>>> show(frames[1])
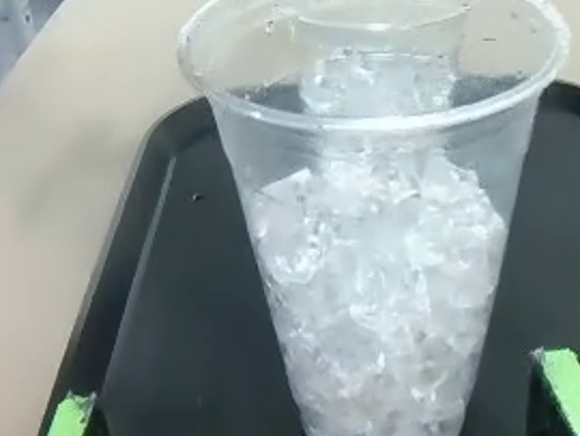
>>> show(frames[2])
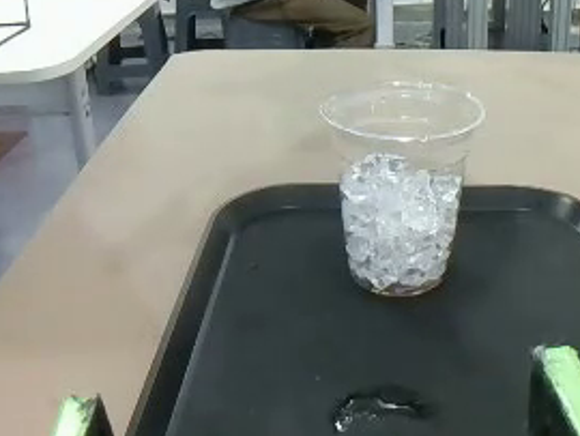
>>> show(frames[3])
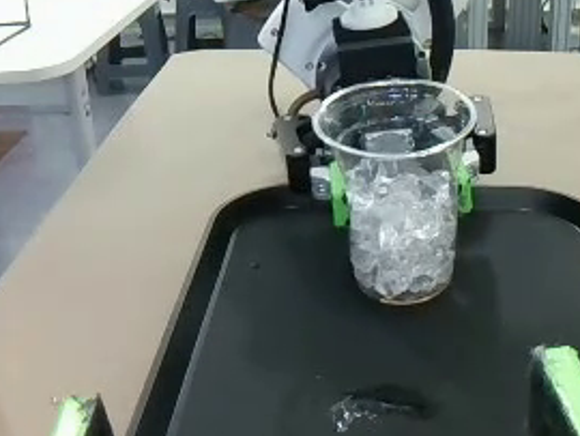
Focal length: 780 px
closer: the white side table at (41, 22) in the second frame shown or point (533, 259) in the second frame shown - Point (533, 259) in the second frame shown.
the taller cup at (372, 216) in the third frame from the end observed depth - 0.168 m.
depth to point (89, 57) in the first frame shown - 0.540 m.
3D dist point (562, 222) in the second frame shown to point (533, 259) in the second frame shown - 0.056 m.
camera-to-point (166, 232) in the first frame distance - 0.369 m.
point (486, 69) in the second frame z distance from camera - 0.812 m.
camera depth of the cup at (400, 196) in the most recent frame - 0.404 m.
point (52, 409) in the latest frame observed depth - 0.379 m.
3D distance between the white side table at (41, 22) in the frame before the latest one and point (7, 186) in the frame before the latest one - 1.716 m.
